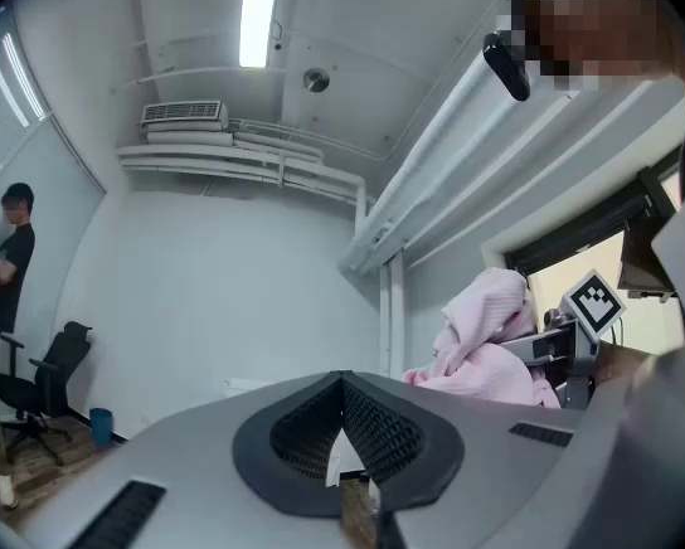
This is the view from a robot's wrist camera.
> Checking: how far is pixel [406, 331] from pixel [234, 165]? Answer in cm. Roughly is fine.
223 cm
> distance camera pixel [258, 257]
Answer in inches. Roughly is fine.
67 in
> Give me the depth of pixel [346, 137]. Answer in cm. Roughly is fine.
190 cm
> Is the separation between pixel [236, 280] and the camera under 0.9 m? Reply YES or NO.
NO
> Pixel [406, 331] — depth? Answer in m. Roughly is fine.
1.55 m
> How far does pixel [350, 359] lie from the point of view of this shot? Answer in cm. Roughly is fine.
162 cm
